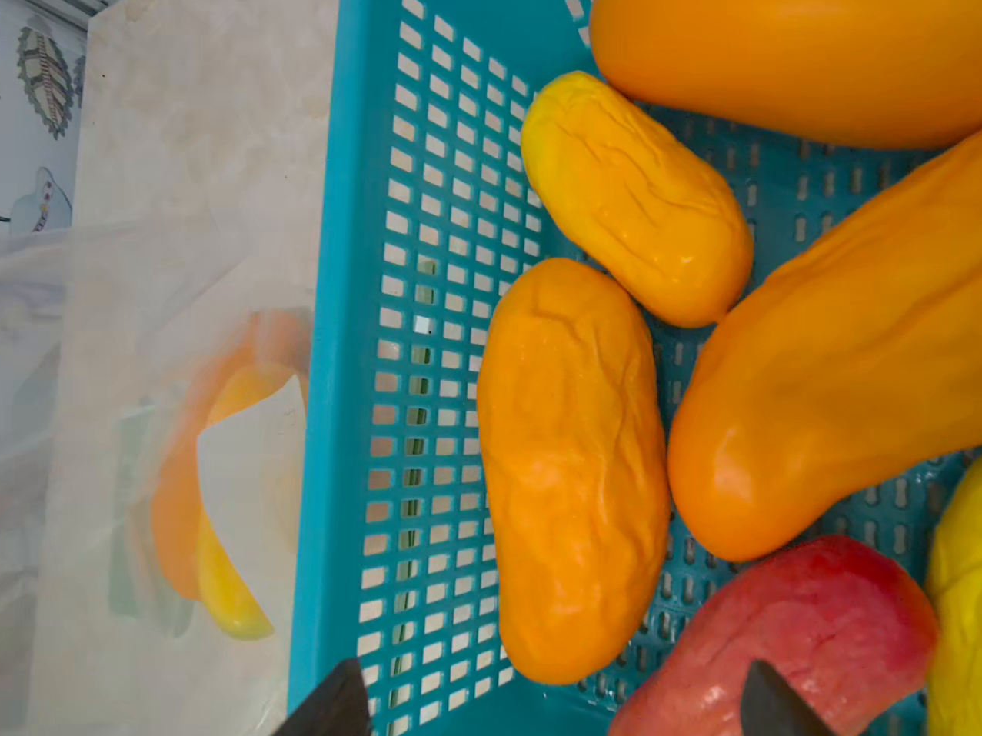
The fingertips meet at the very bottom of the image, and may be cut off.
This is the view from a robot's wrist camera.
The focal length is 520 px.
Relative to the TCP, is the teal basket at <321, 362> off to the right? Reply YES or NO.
NO.
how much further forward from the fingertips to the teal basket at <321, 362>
About 9.2 cm along the axis.
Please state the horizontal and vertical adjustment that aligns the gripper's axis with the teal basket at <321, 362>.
Shift 7.9 cm left and 2.4 cm up.
